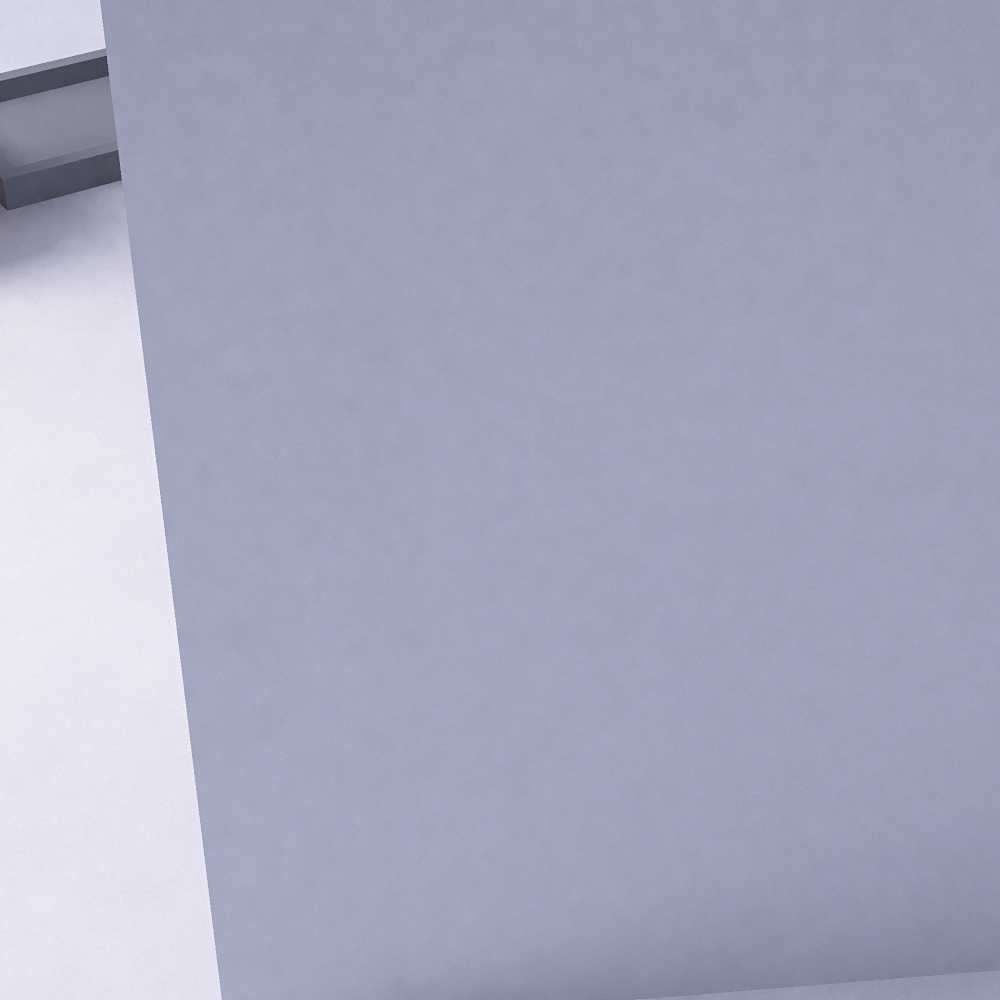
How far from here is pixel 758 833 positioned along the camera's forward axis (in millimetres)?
378

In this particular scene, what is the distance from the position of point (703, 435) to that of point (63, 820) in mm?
180

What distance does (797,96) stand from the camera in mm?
303

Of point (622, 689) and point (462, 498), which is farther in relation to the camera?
point (622, 689)

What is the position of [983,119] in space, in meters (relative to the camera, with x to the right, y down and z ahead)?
(0.069, -0.054, 0.308)

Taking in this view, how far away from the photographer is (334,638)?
0.346m

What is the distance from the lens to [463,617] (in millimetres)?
347

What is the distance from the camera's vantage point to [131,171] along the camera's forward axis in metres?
0.300

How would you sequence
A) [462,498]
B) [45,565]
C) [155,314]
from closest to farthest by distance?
[155,314], [462,498], [45,565]

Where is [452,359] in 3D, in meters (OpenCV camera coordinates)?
(-0.007, -0.021, 0.321)

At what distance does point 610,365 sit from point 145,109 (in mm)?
79

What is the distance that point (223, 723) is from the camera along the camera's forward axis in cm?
35.4

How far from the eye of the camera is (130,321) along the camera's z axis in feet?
2.052

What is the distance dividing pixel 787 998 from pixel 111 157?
0.410 m

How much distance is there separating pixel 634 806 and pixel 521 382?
87 millimetres

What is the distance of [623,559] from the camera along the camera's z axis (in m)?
0.343

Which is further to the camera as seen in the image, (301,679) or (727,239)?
(301,679)

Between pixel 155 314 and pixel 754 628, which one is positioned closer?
pixel 155 314

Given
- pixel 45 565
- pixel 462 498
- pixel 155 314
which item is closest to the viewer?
pixel 155 314

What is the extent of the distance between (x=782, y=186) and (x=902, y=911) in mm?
148

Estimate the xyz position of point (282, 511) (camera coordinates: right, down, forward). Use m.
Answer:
(-0.034, 0.002, 0.333)

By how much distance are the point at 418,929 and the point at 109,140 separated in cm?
41.7

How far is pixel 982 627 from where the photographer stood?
358mm
